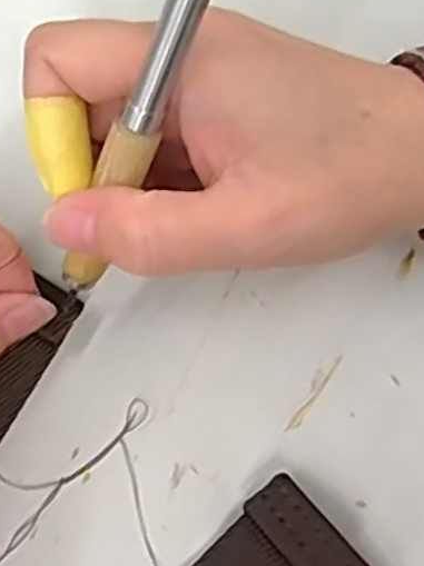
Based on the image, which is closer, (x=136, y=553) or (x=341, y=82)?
(x=341, y=82)

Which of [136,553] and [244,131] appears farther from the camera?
[136,553]

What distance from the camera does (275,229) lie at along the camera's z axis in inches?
7.55

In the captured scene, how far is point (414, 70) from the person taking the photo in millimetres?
214

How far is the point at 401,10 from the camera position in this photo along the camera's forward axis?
0.268m

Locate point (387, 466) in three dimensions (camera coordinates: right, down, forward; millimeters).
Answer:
(51, 53, 251)

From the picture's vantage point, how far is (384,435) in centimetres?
25.2

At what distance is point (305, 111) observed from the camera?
0.189 meters

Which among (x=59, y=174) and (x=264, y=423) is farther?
(x=264, y=423)

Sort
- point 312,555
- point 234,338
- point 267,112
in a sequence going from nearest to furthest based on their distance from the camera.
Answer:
point 267,112
point 312,555
point 234,338

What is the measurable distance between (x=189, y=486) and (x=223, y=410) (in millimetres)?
24

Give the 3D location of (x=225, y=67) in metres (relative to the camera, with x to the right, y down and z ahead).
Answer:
(0.003, -0.050, 0.183)

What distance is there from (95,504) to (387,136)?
5.35 inches

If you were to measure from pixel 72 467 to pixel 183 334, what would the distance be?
5.1 centimetres

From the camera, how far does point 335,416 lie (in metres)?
0.252

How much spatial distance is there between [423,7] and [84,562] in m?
0.206

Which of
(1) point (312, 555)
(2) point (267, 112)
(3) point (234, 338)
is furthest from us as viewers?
(3) point (234, 338)

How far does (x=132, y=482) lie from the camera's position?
24.6 centimetres

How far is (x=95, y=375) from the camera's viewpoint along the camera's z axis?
0.816ft

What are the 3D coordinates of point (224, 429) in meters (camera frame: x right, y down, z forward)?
(0.003, 0.043, 0.250)

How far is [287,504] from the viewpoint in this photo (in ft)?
0.772

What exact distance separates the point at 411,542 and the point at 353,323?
0.207 ft

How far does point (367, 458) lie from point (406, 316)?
1.72 inches
